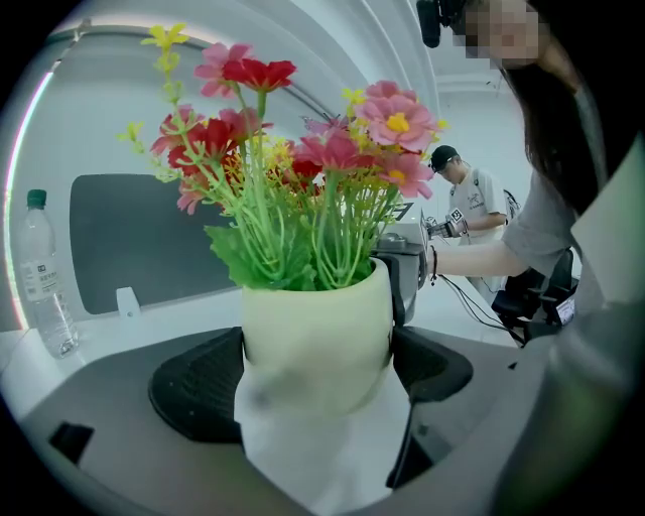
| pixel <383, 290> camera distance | 0.07 metres |
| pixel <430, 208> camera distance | 1.51 metres |
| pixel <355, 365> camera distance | 0.06 metres |
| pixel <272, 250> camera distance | 0.07 metres |
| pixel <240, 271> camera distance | 0.07 metres |
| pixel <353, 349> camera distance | 0.06 metres |
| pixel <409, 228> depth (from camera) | 0.16 metres |
